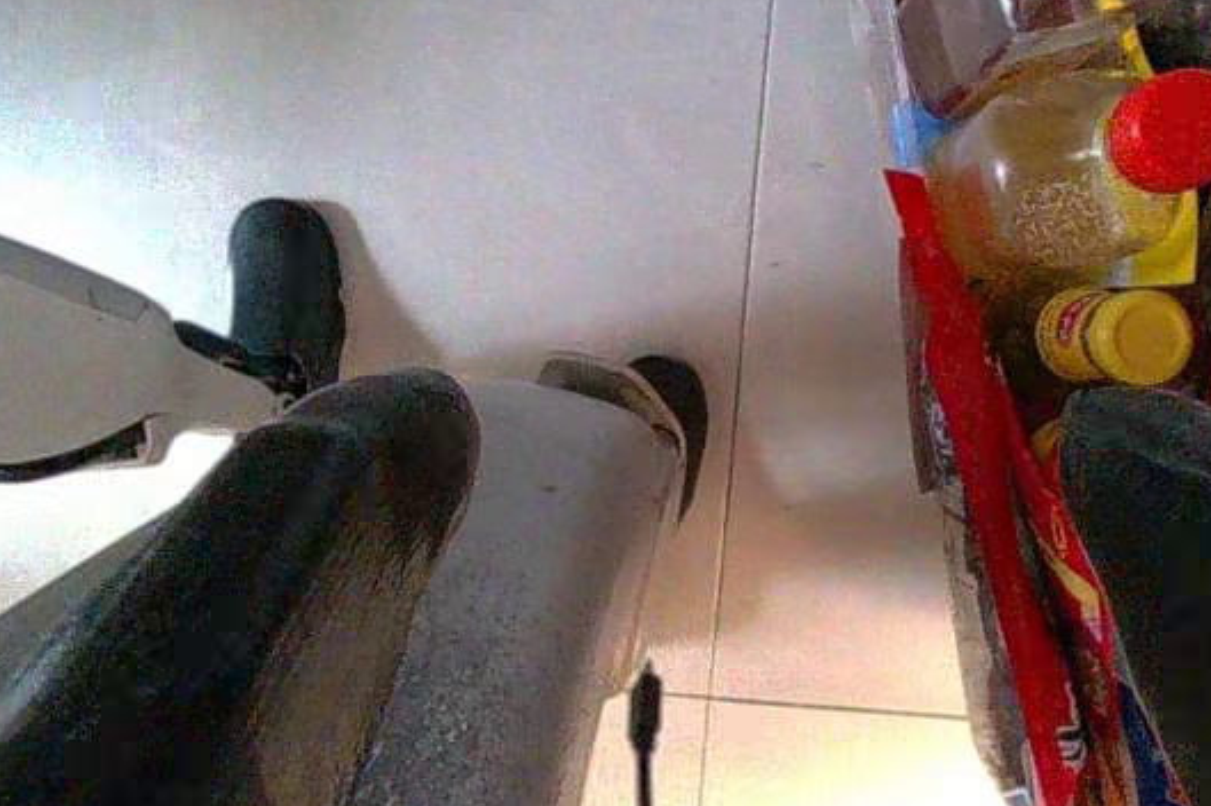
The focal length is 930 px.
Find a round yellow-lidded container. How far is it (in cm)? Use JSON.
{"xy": [1127, 337], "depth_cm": 30.8}
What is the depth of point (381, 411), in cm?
8.3
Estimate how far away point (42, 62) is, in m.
0.639
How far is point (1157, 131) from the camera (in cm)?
27.3
